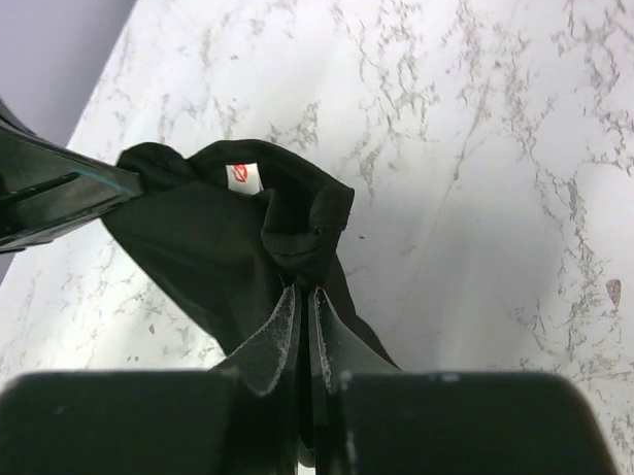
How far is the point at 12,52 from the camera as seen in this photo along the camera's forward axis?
576 millimetres

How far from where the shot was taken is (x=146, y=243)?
210 millimetres

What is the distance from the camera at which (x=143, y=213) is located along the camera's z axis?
21.3cm

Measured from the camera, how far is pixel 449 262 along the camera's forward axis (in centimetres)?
28.1

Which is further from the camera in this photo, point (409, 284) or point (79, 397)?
point (409, 284)

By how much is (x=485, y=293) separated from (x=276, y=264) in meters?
0.172

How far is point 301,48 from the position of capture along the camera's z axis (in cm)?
41.9

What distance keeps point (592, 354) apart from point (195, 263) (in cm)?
22.4

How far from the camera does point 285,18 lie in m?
0.447

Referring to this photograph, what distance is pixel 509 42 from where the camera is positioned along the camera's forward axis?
1.011 feet

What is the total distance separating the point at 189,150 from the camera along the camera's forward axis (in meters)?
0.460

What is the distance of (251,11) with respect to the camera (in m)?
0.481

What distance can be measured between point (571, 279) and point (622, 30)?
174mm

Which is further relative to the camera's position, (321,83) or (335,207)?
(321,83)

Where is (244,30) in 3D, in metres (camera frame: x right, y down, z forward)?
(-0.086, -0.246, 0.477)

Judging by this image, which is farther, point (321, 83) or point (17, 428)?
point (321, 83)

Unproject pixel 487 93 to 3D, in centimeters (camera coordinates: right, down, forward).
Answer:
(12.8, -10.9, 30.5)

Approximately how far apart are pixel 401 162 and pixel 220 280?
195 millimetres

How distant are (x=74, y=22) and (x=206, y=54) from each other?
29.7cm

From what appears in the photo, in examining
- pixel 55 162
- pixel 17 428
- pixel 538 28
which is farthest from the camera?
pixel 538 28

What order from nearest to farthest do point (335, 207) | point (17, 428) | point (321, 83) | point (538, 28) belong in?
point (17, 428) → point (335, 207) → point (538, 28) → point (321, 83)

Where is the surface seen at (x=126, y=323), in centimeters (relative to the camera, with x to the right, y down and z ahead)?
(-20.5, 9.2, 42.6)

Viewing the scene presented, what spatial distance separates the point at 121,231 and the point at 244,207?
8.3cm
